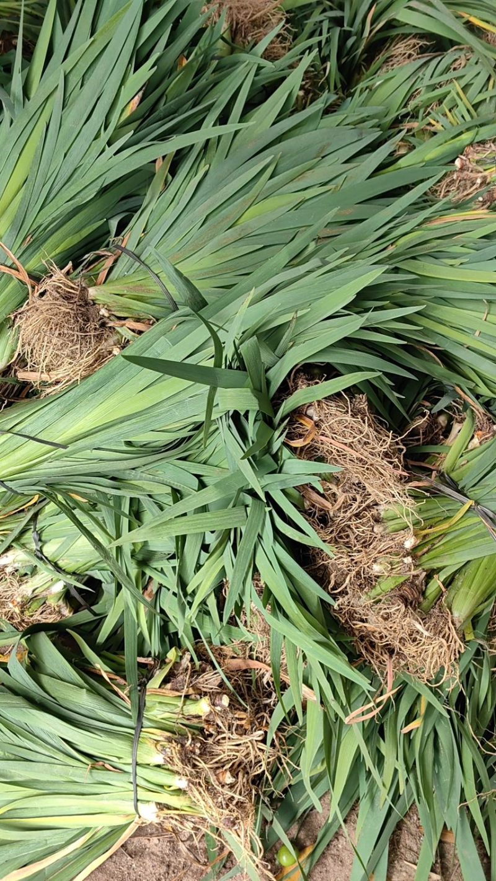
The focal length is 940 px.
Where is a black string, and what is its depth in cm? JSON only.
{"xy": [136, 740], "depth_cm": 101.2}
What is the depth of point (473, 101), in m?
1.145
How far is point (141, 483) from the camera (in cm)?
99.0
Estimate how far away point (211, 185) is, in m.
1.042
